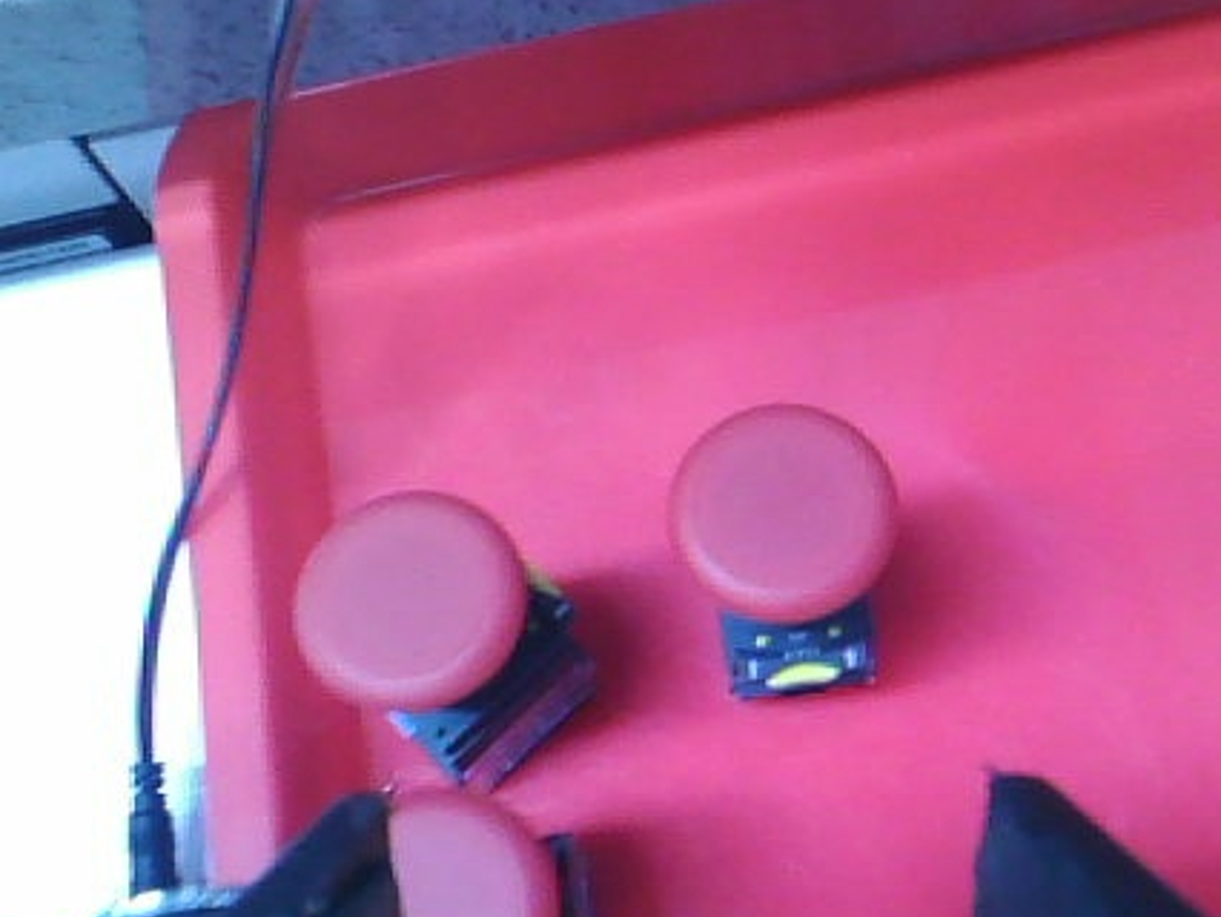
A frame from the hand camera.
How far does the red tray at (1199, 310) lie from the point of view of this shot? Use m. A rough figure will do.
0.32 metres

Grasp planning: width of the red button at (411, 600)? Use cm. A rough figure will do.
4 centimetres

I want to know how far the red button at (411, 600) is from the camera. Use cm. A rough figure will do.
23 centimetres

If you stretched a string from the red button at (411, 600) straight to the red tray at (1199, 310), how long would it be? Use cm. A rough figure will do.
19 centimetres

